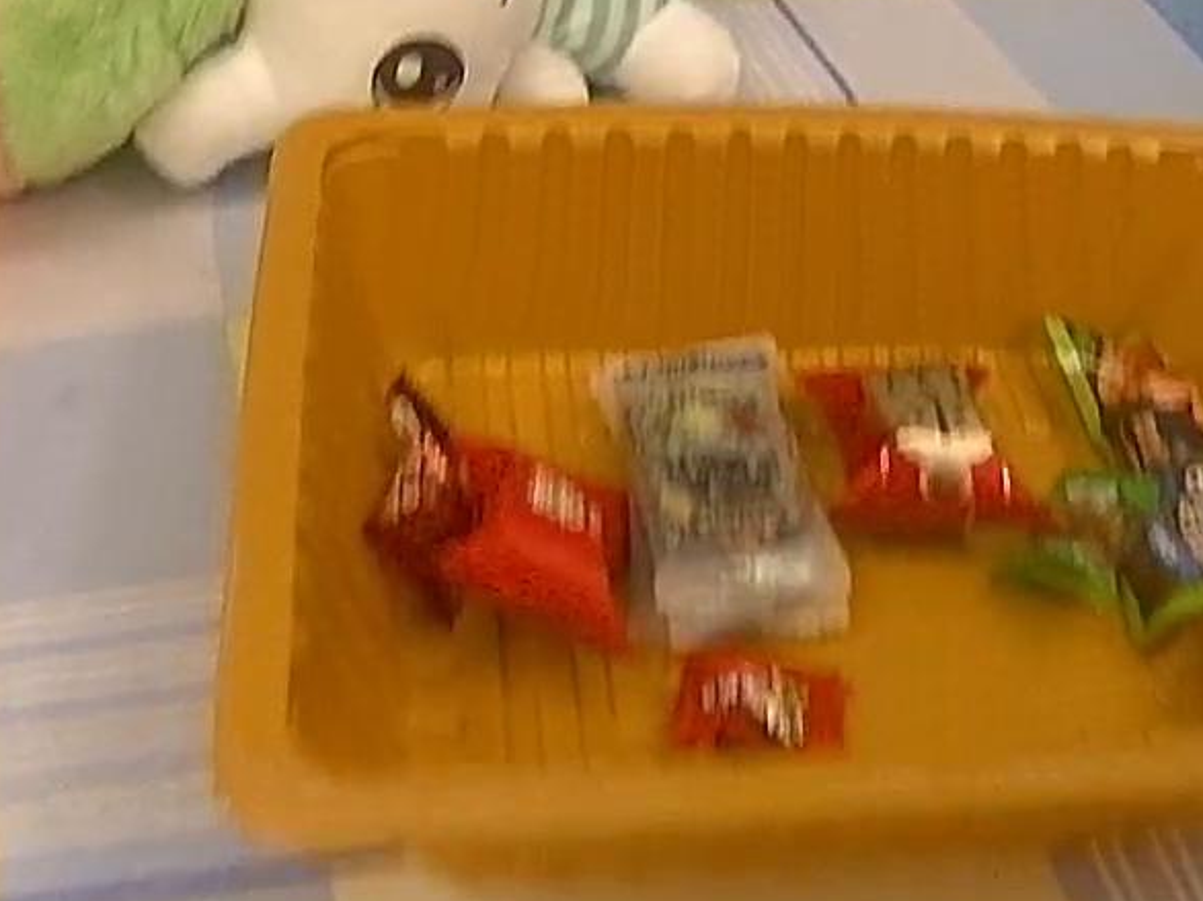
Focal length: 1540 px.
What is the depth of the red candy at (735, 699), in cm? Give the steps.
Actual size ≈ 3.7 cm
Edge pixels: (676, 699), (846, 699)
Size in pixels = 846 − 676 = 170 px
Distance = focal length × actual size ÷ size in pixels = 1540 × 3.7 ÷ 170 = 33.5 cm
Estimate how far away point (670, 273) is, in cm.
39.6
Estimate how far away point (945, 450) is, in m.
0.353
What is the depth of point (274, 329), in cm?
31.1
